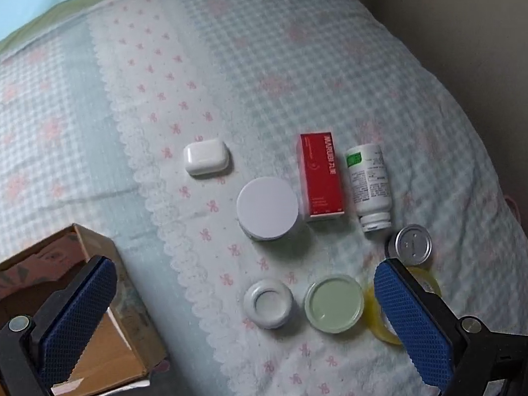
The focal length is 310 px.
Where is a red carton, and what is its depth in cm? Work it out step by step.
Position in the image: (322, 197)
Edge pixels: (314, 133), (325, 218)
Size in pixels = √((325 − 314)² + (218 − 133)²) = 86 px
Actual size ≈ 10.5 cm
Distance from the camera = focal length × actual size / size in pixels = 310 × 10.5 / 86 = 37.8 cm
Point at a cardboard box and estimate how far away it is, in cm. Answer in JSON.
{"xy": [121, 354], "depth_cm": 30.7}
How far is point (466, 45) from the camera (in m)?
0.47
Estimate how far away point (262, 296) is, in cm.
30.5
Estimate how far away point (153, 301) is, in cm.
34.0
